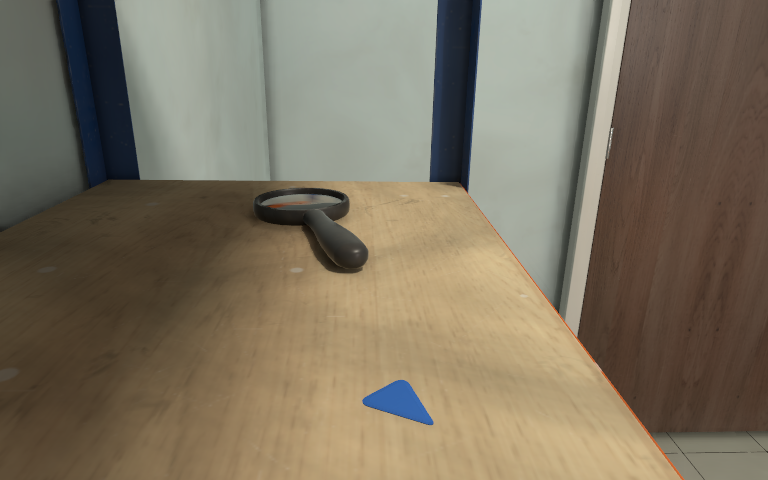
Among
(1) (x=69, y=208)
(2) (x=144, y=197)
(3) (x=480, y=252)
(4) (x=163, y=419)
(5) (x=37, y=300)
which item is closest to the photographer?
(4) (x=163, y=419)

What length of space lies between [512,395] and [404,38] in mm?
1440

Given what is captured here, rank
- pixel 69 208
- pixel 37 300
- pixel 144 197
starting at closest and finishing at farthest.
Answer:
1. pixel 37 300
2. pixel 69 208
3. pixel 144 197

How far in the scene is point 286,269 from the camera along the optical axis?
34.2 cm

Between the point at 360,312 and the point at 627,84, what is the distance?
145.5cm

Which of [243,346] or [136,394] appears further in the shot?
[243,346]

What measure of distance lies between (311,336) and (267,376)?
0.038m

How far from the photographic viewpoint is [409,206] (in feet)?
1.608

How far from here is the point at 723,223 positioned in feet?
5.316

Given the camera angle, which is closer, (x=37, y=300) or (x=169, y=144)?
(x=37, y=300)

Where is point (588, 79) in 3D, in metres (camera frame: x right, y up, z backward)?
(0.615, 0.483, -1.562)

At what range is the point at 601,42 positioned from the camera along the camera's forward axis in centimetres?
150.0

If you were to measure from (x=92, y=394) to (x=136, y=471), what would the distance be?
0.182ft

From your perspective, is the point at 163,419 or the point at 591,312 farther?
the point at 591,312

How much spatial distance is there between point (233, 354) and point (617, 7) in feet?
4.902

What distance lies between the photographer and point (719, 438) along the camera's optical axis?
1872 millimetres

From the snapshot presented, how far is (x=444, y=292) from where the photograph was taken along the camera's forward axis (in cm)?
31.3

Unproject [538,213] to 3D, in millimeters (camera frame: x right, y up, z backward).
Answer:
(505, 87, -1699)

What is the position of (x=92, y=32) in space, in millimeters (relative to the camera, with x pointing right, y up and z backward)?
(-295, 210, -527)

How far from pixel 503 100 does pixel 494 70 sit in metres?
0.093

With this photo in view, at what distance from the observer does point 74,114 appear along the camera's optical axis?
1.716ft

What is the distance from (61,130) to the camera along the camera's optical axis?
501mm

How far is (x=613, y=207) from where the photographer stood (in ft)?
5.214
